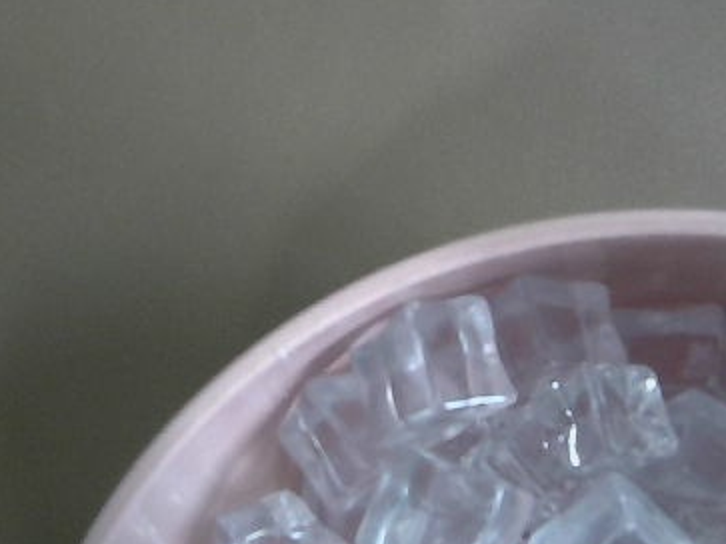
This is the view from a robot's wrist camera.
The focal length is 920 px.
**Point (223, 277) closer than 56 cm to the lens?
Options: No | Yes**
Yes

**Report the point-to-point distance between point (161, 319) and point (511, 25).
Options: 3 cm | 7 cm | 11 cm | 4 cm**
11 cm

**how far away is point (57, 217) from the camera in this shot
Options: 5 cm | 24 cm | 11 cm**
24 cm

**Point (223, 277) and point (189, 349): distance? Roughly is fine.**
2 cm

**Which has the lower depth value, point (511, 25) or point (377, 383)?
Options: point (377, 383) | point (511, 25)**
point (377, 383)

